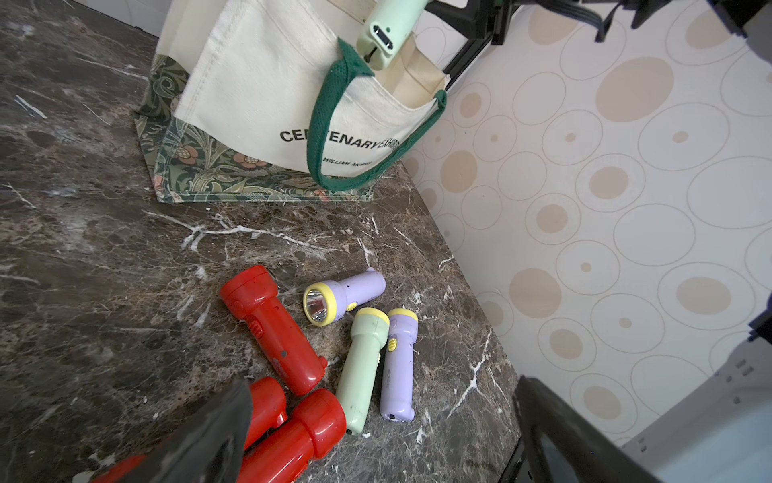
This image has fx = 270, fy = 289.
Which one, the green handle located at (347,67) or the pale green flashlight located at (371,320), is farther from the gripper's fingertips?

pale green flashlight

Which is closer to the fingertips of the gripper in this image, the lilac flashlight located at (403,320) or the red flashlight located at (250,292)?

red flashlight

